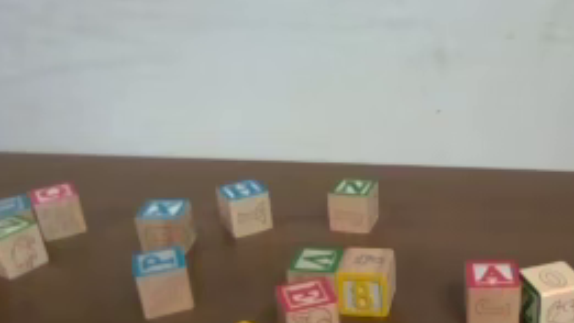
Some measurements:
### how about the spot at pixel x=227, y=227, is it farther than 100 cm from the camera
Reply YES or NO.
NO

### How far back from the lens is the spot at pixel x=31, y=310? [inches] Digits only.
18.7

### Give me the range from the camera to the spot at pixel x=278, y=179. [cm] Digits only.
62.9

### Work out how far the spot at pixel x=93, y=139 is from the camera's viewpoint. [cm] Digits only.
71.6

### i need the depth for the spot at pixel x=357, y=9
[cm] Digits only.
59.5

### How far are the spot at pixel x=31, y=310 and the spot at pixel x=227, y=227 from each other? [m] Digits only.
0.145

